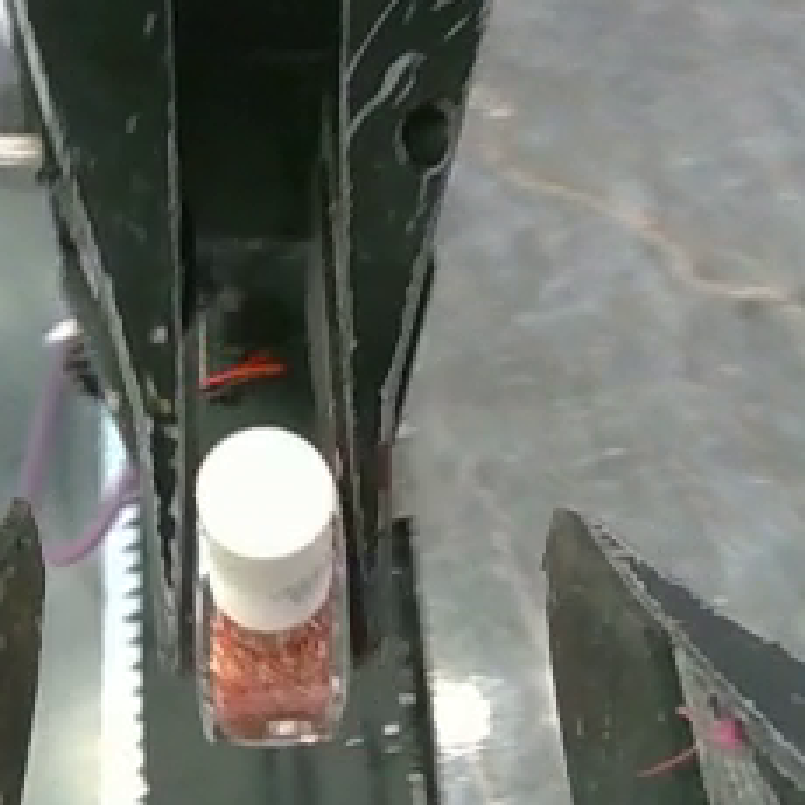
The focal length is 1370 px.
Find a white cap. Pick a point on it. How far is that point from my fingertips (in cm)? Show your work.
Where the fingertips would meet: pixel (298, 551), depth ≈ 14.9 cm
White cap: pixel (264, 481), depth ≈ 15.7 cm
Forward = object depth - fingertip depth = 15.7 - 14.9 = 0.8 cm
Right of the fingertips ≈ -0.4 cm
Down from the fingertips ≈ -0.7 cm
Straight-line distance = √(forward² + right² + down²) = √(0.8² + (-0.4)² + (-0.7)²) = 1.1 cm
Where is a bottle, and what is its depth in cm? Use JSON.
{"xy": [271, 635], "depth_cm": 17.8}
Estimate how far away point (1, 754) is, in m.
0.126
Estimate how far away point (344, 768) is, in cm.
54.7
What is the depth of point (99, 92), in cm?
17.8
